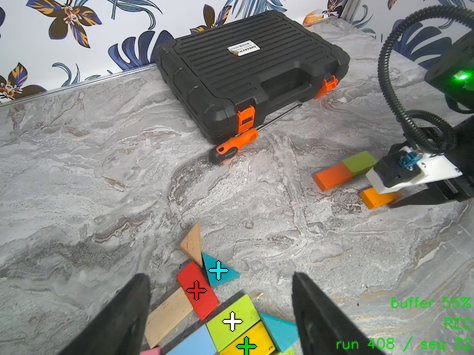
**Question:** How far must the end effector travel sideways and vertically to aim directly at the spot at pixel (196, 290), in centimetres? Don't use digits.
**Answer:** Three centimetres to the left and seventeen centimetres down.

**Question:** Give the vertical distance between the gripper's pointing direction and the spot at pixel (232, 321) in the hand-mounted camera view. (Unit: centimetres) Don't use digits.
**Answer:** Eighteen centimetres down.

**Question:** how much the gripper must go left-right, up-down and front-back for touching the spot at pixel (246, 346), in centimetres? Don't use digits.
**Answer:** Three centimetres to the right, twenty centimetres down and seven centimetres forward.

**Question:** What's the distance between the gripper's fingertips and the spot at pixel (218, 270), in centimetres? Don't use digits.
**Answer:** Twenty centimetres.

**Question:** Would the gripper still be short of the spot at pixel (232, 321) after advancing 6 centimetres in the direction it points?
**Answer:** Yes.

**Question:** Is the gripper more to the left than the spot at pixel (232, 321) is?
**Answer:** Yes.

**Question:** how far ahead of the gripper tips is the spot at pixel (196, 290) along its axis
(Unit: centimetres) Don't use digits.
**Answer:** Eleven centimetres.

